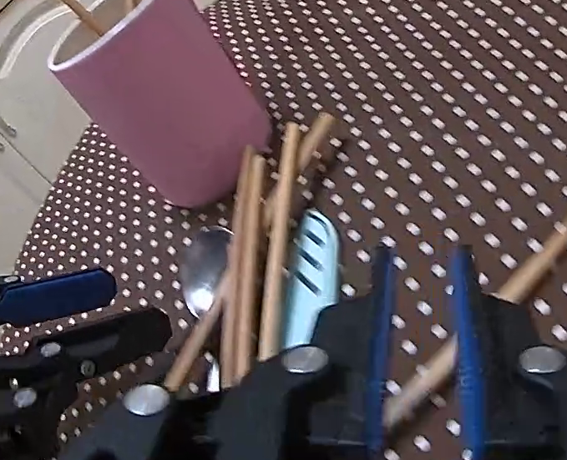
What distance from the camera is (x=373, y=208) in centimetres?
23.8

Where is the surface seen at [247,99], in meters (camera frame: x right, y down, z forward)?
(-0.021, -0.070, 0.278)

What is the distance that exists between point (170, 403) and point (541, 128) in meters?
0.206

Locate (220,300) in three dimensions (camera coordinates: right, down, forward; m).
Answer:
(-0.029, 0.032, 0.234)

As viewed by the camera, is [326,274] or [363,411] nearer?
[363,411]

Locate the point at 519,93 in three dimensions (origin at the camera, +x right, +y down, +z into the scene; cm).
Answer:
(11.6, -6.7, 23.1)

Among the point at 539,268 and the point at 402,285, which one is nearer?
the point at 539,268

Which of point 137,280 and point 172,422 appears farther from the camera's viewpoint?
point 137,280

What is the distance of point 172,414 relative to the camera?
0.256 ft

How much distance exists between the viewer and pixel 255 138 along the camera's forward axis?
0.286m

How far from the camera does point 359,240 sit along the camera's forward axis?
0.231 meters

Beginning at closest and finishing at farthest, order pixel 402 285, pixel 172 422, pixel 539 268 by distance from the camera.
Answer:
pixel 172 422 → pixel 539 268 → pixel 402 285

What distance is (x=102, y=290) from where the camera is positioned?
22.4 centimetres

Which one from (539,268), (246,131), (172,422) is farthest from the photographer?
(246,131)

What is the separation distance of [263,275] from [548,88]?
163 mm

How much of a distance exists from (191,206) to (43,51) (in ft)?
3.267

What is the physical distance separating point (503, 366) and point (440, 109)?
0.642ft

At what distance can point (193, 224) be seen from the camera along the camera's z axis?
298 millimetres

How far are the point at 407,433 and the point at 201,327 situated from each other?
0.101 m

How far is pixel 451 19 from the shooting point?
29.0cm

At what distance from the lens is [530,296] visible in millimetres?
176

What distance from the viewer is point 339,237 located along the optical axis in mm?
238

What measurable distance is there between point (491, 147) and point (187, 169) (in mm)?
160
